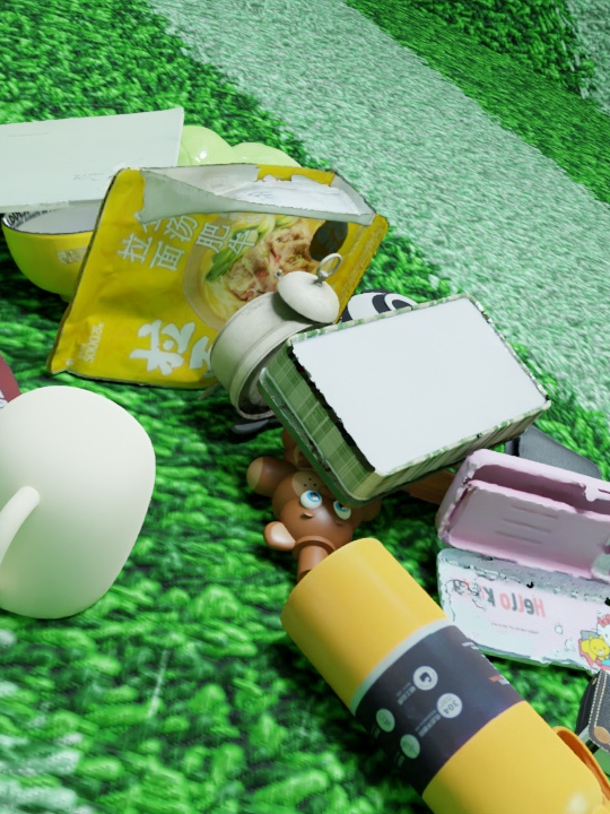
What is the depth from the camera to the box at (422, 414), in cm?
71.8
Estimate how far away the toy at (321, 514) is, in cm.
68.1
